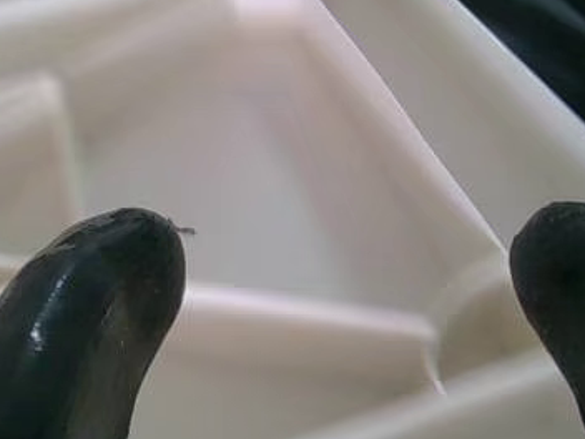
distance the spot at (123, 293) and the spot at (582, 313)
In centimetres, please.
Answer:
I get 5.5 cm.
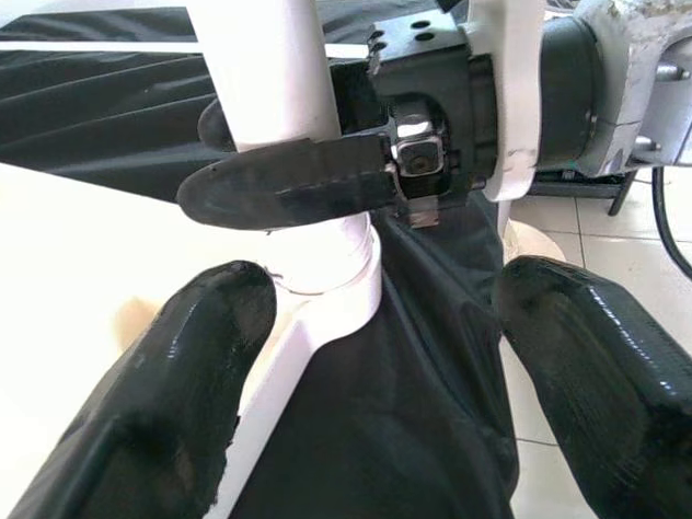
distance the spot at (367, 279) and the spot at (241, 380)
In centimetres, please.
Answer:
I get 12.1 cm.
